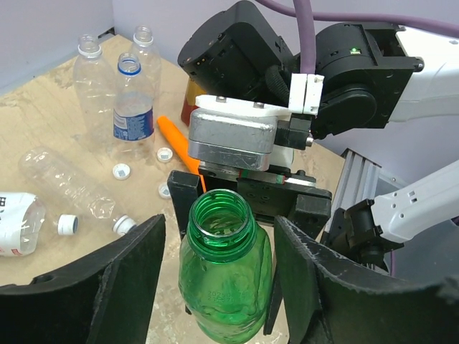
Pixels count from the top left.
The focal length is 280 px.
In this image, is the green bottle at (225, 277) less than 2 inches from the tips of the fingers?
Answer: Yes
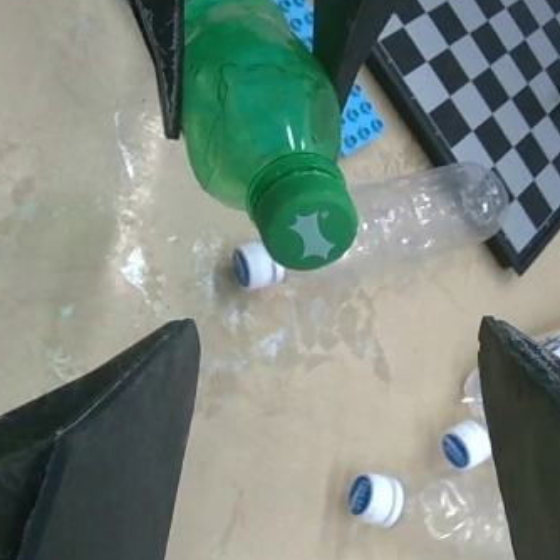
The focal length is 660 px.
In this image, is the green cap at (302, 212) less than 1 inch from the tips of the fingers?
Answer: No
